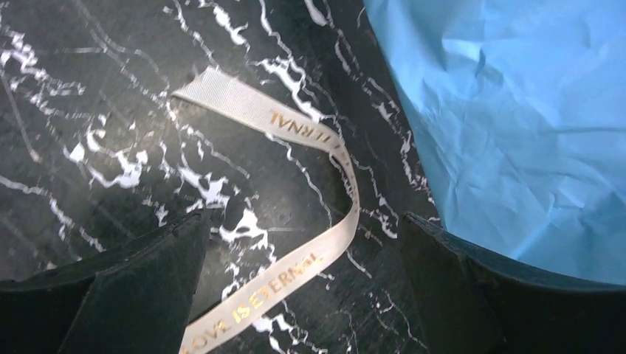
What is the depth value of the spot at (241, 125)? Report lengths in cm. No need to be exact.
approx. 23 cm
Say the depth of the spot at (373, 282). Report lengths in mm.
approx. 282 mm
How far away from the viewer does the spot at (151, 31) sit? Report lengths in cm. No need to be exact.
approx. 20 cm
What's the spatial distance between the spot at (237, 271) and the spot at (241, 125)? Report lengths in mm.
approx. 105 mm
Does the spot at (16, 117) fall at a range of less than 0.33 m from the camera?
yes
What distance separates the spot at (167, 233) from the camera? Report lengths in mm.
approx. 110 mm
